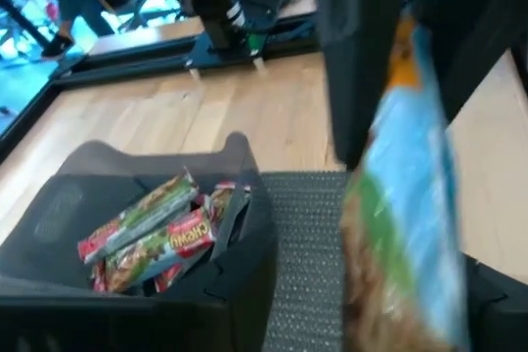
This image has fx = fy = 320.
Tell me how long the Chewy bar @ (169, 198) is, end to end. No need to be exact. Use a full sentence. From one end to the other, the Chewy bar @ (169, 198) is roughly 115 mm.
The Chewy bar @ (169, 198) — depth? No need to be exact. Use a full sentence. From the viewpoint of this photo, the Chewy bar @ (169, 198) is 286 mm away.
